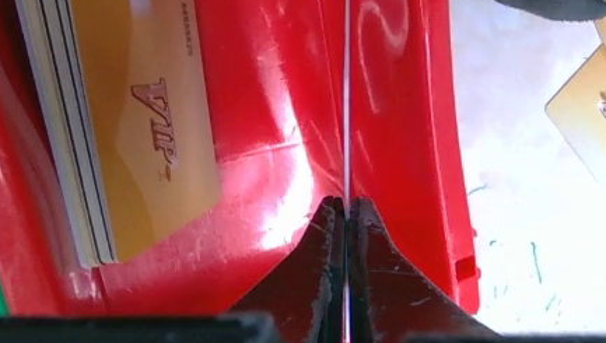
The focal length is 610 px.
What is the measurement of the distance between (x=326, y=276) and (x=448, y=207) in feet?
0.29

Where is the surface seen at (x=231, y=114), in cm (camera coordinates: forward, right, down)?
(22.0, -2.5, -2.1)

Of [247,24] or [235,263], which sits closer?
[247,24]

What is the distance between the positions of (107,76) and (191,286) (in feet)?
0.32

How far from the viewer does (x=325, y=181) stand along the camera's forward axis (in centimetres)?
23.9

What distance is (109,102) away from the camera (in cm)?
17.7

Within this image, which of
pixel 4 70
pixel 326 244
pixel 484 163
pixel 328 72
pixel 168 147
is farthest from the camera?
pixel 484 163

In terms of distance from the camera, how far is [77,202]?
17.7 centimetres

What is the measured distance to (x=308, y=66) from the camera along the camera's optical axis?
0.729 ft

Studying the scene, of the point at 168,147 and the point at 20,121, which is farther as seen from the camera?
the point at 168,147

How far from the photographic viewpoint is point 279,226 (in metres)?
0.24

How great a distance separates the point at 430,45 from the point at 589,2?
123mm

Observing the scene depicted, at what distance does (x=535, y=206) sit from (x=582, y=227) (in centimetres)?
3.3

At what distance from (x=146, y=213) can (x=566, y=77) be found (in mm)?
188

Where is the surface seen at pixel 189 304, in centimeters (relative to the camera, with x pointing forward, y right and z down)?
(24.0, -4.3, 5.1)

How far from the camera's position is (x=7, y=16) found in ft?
0.51

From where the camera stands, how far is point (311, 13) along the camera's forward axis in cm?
21.5

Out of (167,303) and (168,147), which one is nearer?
(168,147)

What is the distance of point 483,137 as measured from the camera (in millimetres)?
259

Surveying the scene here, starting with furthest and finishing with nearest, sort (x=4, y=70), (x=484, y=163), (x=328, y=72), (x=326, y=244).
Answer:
1. (x=484, y=163)
2. (x=328, y=72)
3. (x=4, y=70)
4. (x=326, y=244)

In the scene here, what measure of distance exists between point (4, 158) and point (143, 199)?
56mm

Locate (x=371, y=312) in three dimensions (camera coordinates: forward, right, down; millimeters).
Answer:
(79, 9, 18)

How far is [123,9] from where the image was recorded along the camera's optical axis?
176mm
